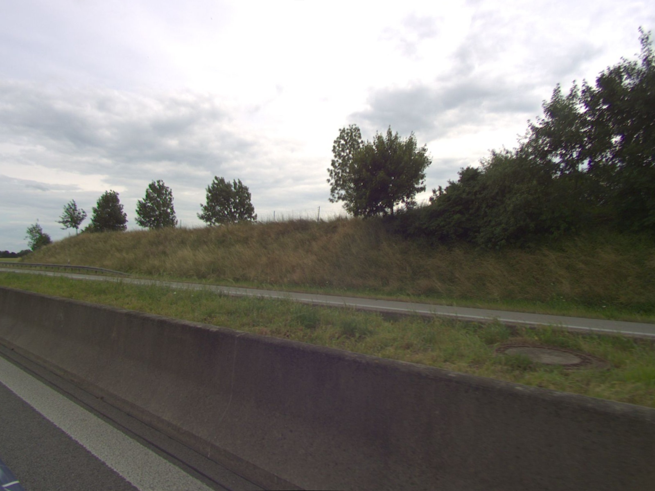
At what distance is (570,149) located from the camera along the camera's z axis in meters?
18.9

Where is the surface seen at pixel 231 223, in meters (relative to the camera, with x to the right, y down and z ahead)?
(-11.12, -2.52, 46.77)

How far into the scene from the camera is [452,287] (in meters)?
19.6

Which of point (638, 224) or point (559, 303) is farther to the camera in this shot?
point (638, 224)

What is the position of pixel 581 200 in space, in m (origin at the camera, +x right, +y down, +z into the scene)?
(10.96, -1.89, 18.47)

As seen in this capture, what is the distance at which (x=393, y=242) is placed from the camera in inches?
984

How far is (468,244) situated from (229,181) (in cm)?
3132

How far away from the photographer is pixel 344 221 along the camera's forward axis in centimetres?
3112

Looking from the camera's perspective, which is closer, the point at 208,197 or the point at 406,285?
the point at 406,285

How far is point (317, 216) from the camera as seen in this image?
109 feet

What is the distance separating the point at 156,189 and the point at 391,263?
42.3 meters

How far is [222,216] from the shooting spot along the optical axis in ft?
142

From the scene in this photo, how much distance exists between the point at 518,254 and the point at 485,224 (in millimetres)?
2145

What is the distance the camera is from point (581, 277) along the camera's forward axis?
1718cm

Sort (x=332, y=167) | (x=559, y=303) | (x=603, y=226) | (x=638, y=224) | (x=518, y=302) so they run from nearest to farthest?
(x=559, y=303) → (x=518, y=302) → (x=638, y=224) → (x=603, y=226) → (x=332, y=167)

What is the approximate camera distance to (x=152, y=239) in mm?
44692

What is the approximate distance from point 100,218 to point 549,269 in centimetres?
6440

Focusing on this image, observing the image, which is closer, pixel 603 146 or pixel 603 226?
pixel 603 146

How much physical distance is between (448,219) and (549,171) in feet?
16.3

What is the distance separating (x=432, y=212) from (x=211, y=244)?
21.3 metres

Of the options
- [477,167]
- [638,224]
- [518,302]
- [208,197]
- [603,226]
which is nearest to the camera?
[518,302]

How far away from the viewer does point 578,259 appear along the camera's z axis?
1803cm

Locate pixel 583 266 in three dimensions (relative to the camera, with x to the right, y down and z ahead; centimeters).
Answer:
(1048, 86, 1748)
